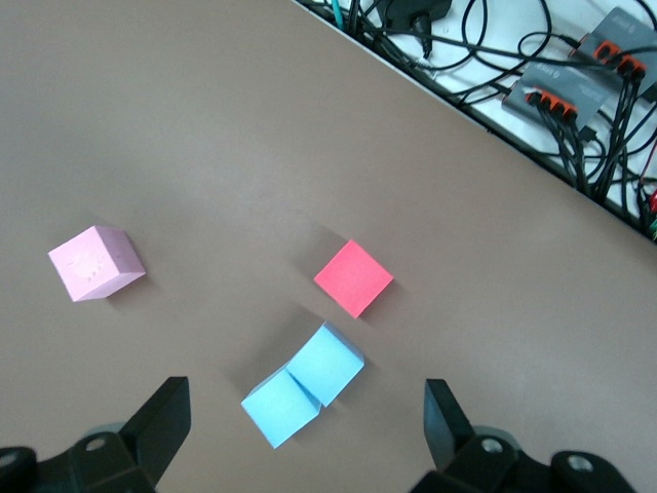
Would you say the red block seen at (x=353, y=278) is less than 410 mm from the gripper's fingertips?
Yes
